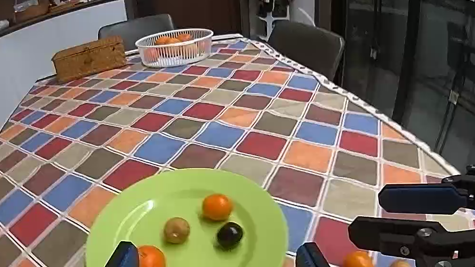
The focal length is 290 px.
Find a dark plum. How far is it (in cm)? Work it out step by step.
Pixel: (230, 235)
Endpoints: (221, 248), (237, 224)
Size in pixels = √((237 - 221)² + (248 - 224)²) = 29 px
Actual size ≈ 3.0 cm
Depth = focal length × actual size / size in pixels = 290 × 3.0 / 29 = 30.0 cm
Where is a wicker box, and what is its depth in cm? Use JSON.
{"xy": [89, 64], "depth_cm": 89.1}
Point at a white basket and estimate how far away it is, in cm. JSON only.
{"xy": [174, 47], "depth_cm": 83.0}
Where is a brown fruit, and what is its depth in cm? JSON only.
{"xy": [177, 229], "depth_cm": 30.6}
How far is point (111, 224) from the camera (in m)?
0.33
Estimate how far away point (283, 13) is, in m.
2.01
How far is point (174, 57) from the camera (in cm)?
85.4
